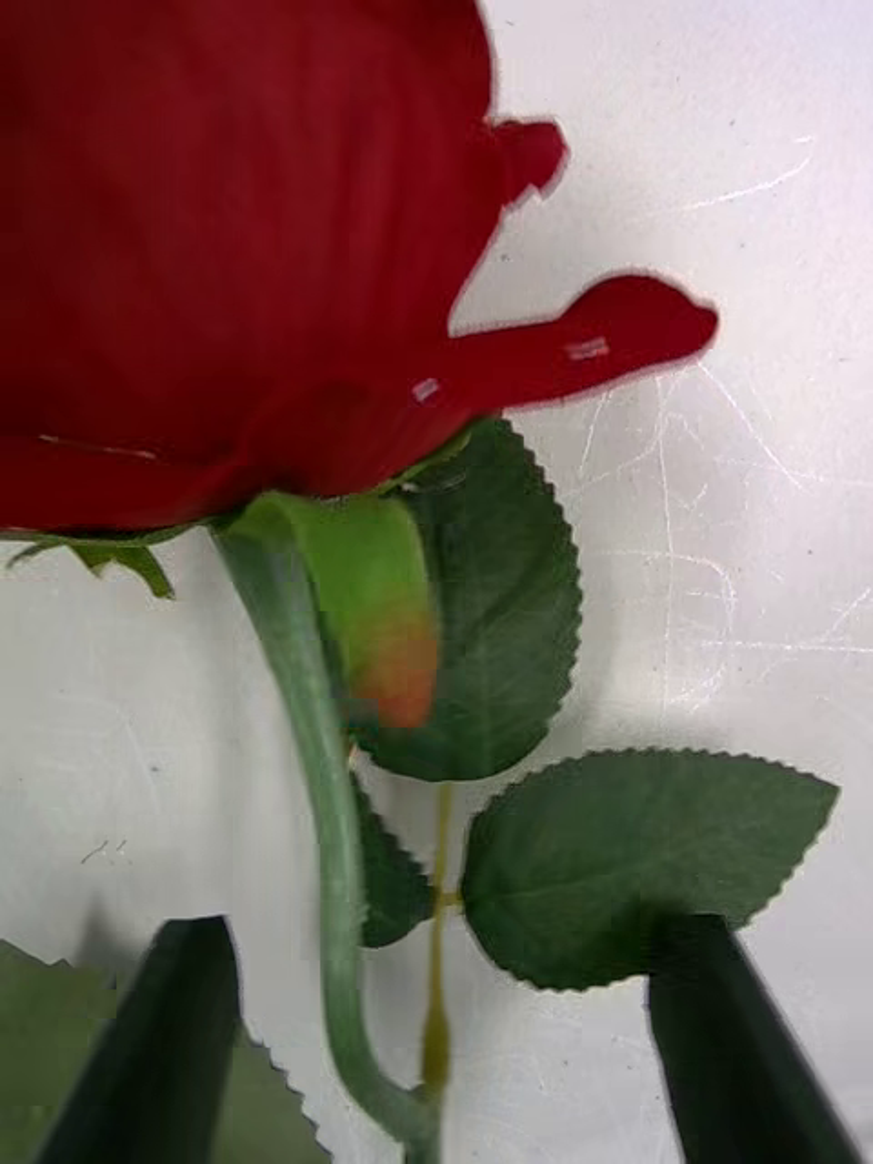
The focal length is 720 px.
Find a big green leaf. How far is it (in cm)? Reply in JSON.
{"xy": [504, 571], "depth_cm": 11.5}
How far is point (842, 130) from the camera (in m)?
0.111
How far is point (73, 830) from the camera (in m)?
0.129
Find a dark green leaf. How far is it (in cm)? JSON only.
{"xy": [399, 892], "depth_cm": 12.2}
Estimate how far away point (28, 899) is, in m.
0.131
